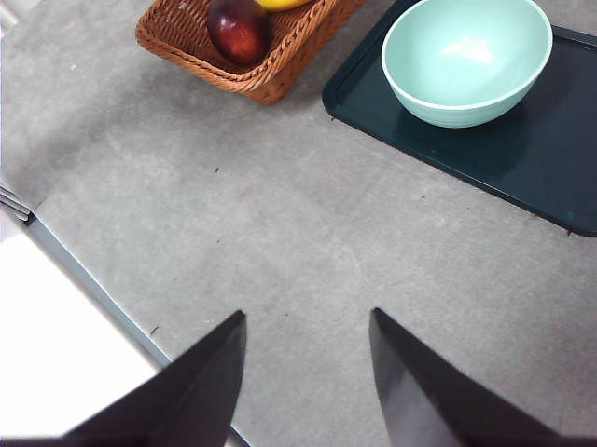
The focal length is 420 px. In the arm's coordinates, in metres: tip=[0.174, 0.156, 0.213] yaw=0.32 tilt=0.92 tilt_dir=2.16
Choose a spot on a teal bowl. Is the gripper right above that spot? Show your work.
Teal bowl: at (463, 60)
Spot straight below the gripper: (397, 398)
Offset right in the image ~ 0.085 m
Offset up in the image ~ 0.273 m
Image right, in the arm's axes = (cos(yaw), sin(yaw)) = (cos(0.32), sin(0.32)) = (0.949, 0.315)
Image up, in the arm's axes = (-sin(yaw), cos(yaw)) = (-0.315, 0.949)
Move = offset right * image right + offset up * image up = 0.085 * (0.949, 0.315) + 0.273 * (-0.315, 0.949) = (-0.005, 0.286) m
New position = tip + move = (0.174, 0.156) + (-0.005, 0.286) = (0.169, 0.442) m
Length of the move = sqrt((-0.005)**2 + 0.286**2) = 0.286 m
Lined up (within 0.02 m)? 0.286 >= 0.02, so no
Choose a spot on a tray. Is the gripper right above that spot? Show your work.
Tray: at (532, 157)
Spot straight below the gripper: (397, 398)
Offset right in the image ~ 0.118 m
Offset up in the image ~ 0.169 m
Image right, in the arm's axes = (cos(yaw), sin(yaw)) = (cos(0.32), sin(0.32)) = (0.949, 0.315)
Image up, in the arm's axes = (-sin(yaw), cos(yaw)) = (-0.315, 0.949)
Move = offset right * image right + offset up * image up = 0.118 * (0.949, 0.315) + 0.169 * (-0.315, 0.949) = (0.059, 0.198) m
New position = tip + move = (0.174, 0.156) + (0.059, 0.198) = (0.233, 0.354) m
Length of the move = sqrt(0.059**2 + 0.198**2) = 0.207 m
Lined up (within 0.02 m)? 0.207 >= 0.02, so no
